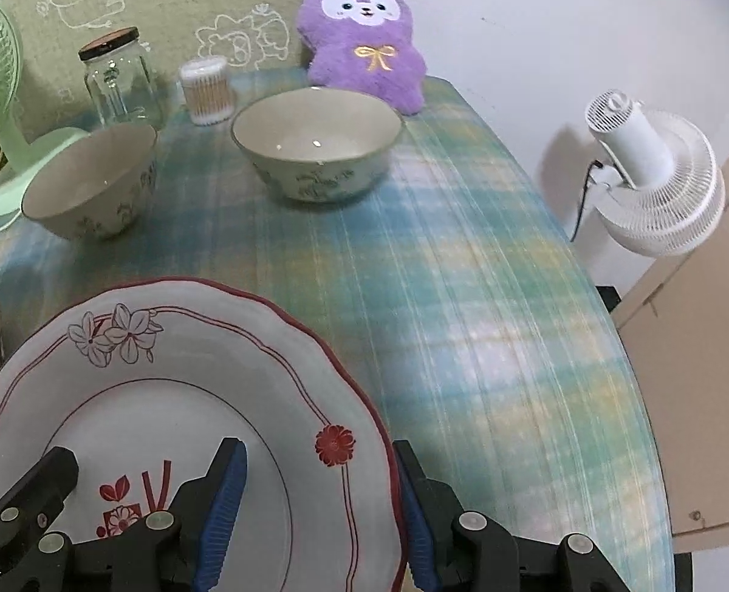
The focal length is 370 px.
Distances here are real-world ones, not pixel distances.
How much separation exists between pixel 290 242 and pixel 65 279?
19.6cm

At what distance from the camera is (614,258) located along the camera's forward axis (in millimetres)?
1019

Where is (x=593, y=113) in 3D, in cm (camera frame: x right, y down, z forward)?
(36.7, -30.1, 46.1)

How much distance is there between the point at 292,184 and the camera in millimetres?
244

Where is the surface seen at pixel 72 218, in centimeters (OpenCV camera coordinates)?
(-19.9, -6.4, 20.0)

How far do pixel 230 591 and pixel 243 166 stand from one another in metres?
0.33

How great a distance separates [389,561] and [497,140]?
43.4 centimetres

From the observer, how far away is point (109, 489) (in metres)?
0.10

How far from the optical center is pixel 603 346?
0.805 feet

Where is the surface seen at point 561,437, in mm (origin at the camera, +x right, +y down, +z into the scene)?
(128, 83, 202)

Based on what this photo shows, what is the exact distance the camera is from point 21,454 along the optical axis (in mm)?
92

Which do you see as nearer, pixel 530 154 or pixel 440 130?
pixel 440 130

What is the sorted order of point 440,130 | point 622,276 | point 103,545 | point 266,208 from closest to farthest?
1. point 103,545
2. point 266,208
3. point 440,130
4. point 622,276

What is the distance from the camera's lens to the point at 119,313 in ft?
0.39

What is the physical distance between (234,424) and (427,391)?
12.6 centimetres

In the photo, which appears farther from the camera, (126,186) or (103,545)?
(126,186)

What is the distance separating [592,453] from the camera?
196mm

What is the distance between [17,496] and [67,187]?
0.949ft

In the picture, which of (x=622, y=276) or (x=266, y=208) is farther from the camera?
(x=622, y=276)

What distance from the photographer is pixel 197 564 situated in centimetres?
5.5

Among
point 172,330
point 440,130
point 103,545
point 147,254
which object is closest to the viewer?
point 103,545

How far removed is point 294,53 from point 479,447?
526mm

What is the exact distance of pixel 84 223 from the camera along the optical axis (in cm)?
21.0
